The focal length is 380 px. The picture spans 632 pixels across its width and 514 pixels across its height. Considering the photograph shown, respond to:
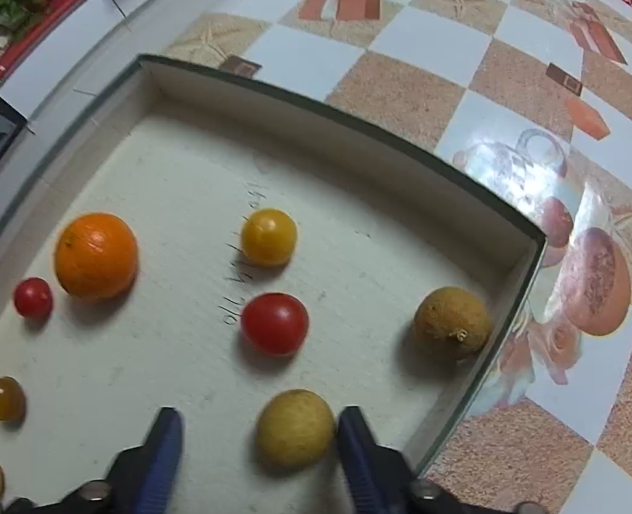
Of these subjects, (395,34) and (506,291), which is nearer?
(506,291)

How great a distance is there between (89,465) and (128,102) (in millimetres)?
185

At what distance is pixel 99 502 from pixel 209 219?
0.404 feet

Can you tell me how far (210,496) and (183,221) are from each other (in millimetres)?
117

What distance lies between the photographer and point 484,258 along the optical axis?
145mm

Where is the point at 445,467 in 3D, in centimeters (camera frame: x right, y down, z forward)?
(5.1, 7.5, 12.0)

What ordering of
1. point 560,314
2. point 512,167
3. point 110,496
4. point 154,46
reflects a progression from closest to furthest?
point 110,496, point 560,314, point 512,167, point 154,46

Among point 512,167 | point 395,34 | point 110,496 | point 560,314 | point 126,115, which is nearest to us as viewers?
point 110,496

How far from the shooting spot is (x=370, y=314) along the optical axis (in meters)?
0.14

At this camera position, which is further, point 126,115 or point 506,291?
point 126,115

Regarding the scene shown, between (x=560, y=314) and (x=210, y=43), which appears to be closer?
(x=560, y=314)

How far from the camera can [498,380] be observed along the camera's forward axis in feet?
0.43

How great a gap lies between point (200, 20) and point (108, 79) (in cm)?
117.4

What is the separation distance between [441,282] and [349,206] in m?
0.05

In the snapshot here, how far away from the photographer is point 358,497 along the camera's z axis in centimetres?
7.9

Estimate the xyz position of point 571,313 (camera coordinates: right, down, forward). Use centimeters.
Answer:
(11.1, 1.8, 13.5)

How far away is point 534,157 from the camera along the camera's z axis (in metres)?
0.17

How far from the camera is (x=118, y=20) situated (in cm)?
114.1

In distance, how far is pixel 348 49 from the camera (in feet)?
0.67

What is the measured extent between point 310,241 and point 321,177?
0.03 metres

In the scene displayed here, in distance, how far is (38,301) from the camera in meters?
0.14

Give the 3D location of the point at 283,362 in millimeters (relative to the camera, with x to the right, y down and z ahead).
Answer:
(-12, 39, 136)

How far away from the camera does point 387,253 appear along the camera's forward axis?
0.15 m
